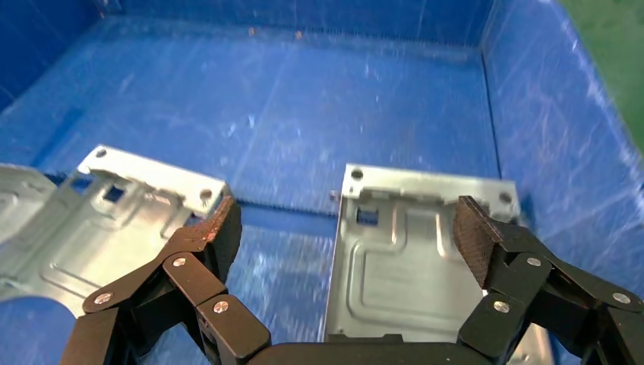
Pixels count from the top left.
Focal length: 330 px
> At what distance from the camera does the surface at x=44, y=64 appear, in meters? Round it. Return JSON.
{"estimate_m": 0.32}
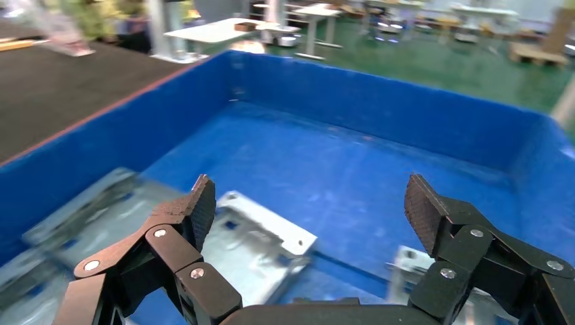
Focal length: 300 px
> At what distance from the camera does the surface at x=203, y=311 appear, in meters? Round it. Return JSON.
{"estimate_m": 0.07}
